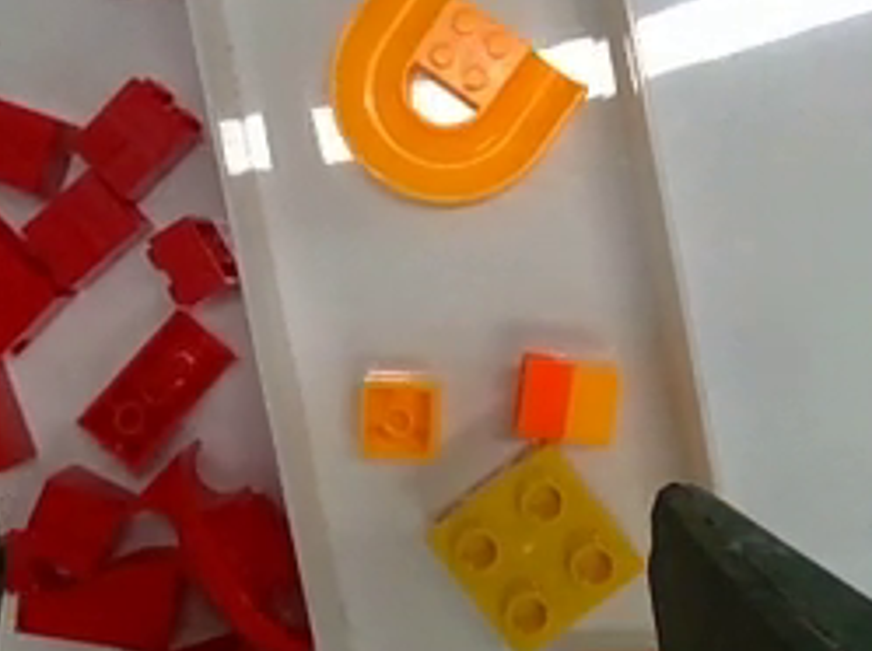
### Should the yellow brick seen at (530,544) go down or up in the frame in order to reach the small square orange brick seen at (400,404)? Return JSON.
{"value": "up"}

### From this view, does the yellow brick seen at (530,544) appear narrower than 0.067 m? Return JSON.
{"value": true}

